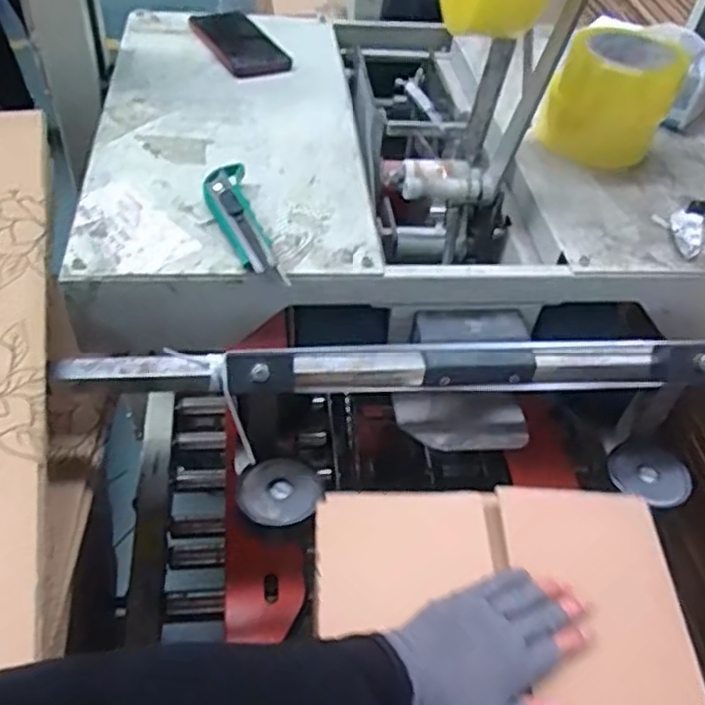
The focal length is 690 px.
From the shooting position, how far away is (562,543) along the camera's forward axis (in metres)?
0.57

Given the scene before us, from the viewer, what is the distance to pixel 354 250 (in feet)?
1.97

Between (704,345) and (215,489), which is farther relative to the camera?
(215,489)

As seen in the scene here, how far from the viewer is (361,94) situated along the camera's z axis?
889 mm

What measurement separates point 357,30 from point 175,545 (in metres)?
0.73

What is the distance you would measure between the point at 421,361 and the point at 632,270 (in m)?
0.20

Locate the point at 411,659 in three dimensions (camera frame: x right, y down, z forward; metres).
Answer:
(0.039, 0.205, 0.446)

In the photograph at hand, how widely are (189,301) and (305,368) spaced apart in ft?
0.37

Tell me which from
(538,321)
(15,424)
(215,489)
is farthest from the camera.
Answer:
(215,489)

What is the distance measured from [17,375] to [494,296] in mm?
391

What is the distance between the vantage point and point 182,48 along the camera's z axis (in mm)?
846

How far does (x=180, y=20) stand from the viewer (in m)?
0.89

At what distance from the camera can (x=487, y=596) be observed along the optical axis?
0.50m

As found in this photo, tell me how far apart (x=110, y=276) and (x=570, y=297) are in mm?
397

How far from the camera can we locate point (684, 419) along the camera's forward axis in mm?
982

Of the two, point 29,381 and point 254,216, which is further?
point 254,216

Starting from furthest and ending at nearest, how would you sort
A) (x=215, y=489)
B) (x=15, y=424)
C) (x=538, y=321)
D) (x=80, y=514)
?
(x=215, y=489) > (x=538, y=321) > (x=80, y=514) > (x=15, y=424)

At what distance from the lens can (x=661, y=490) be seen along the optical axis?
2.083 feet

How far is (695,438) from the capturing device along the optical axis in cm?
97.4

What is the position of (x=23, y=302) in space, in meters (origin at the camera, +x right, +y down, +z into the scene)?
(-0.258, -0.038, 0.539)

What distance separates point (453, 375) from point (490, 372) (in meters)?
0.03

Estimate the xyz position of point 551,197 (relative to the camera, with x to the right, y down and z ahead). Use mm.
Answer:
(192, -148, 688)

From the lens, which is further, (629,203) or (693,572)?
(693,572)
